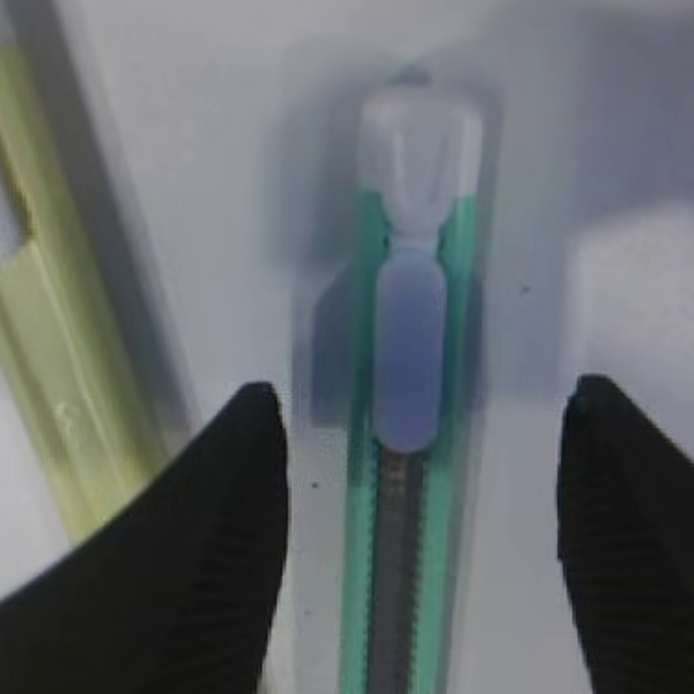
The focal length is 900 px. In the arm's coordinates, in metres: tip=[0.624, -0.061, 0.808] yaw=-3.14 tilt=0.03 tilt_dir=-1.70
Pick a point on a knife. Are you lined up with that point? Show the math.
Knife: pixel (419, 418)
Spot straight below the gripper: (418, 406)
Error right in the picture ≈ 0.000 m
Error up in the picture ≈ -0.001 m
Picture right, in the arm's axes = (cos(yaw), sin(yaw)) = (cos(-3.14), sin(-3.14)) = (-1.000, -0.002)
Picture up, in the arm's axes = (-sin(yaw), cos(yaw)) = (0.002, -1.000)
Move = error right × picture right + error up × picture up = 0.000 × (-1.000, -0.002) + (-0.001) × (0.002, -1.000) = (0.000, 0.001) m
New position = tip + move = (0.624, -0.061) + (0.000, 0.001) = (0.624, -0.060) m
Length of the move = √(0.000² + 0.001²) = 0.001 m
Lined up (within 0.02 m)? 0.001 < 0.02, so yes
